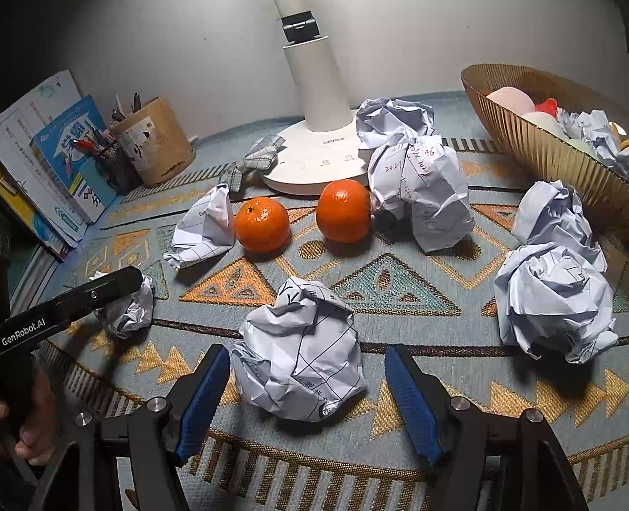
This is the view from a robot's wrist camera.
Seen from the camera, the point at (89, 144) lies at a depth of 32.8 cm.
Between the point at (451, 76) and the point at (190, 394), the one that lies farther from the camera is the point at (451, 76).
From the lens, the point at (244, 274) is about 18.6 cm away.
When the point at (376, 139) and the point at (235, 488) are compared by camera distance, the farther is the point at (376, 139).
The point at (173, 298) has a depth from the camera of 18.9 cm.
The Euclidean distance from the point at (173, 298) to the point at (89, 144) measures 39.1 cm.
